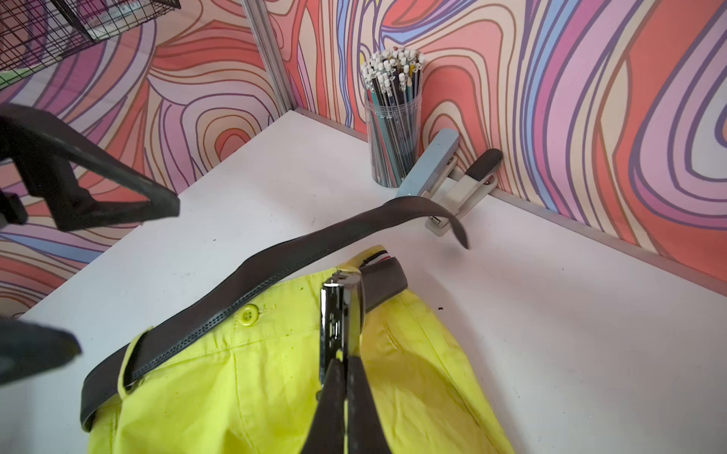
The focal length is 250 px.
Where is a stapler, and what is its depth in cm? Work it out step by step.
Location: (435, 167)
Edge pixels: (418, 160), (490, 191)
Size in pixels = sqrt((490 - 418)^2 + (191 - 160)^2) = 78 px
Real size: about 13.4 cm
Distance = focal length * real size / size in pixels = 250 * 13.4 / 78 = 42.9 cm
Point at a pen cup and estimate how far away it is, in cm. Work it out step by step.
Location: (392, 118)
Edge pixels: (368, 142), (418, 140)
Size in pixels = sqrt((418 - 368)^2 + (142 - 140)^2) = 50 px
Real size: about 8.1 cm
Distance = focal length * real size / size in pixels = 250 * 8.1 / 50 = 40.5 cm
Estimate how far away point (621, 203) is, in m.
0.349
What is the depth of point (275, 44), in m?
0.607
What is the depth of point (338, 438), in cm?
6.2
